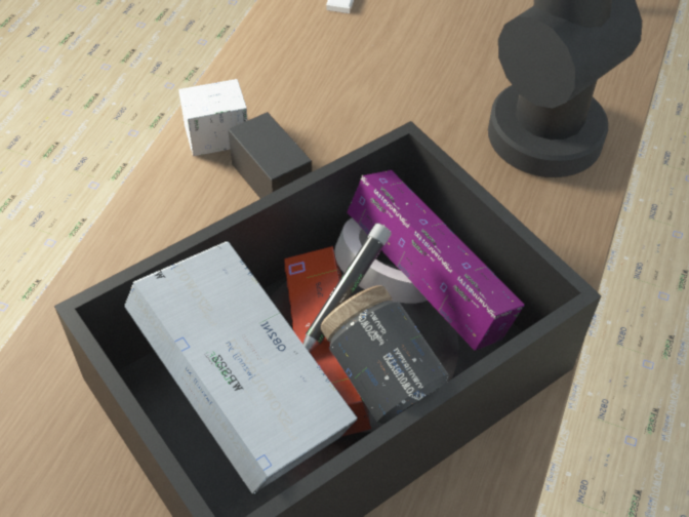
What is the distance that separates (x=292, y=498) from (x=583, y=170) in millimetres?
545

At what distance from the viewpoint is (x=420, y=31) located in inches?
47.06

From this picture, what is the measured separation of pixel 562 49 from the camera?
908mm

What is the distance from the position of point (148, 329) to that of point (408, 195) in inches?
11.13

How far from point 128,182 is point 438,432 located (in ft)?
1.523

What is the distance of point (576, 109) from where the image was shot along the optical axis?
999mm

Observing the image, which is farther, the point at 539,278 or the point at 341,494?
the point at 539,278

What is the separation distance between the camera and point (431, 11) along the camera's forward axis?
122.0 centimetres

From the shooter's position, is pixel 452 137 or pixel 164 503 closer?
pixel 164 503

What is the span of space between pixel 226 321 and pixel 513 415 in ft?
0.956

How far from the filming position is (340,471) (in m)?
0.697

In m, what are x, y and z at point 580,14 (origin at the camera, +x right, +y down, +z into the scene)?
(0.228, -0.235, 0.906)

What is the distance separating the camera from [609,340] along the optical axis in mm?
1752

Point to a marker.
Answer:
[348,282]

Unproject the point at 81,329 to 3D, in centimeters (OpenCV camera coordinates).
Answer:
(-21.4, 5.8, 77.0)

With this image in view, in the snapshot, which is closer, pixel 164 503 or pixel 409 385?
pixel 409 385

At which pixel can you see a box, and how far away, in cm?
(239,364), 72.5 cm

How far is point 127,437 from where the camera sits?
79.5 cm

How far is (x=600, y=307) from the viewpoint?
1.797 m
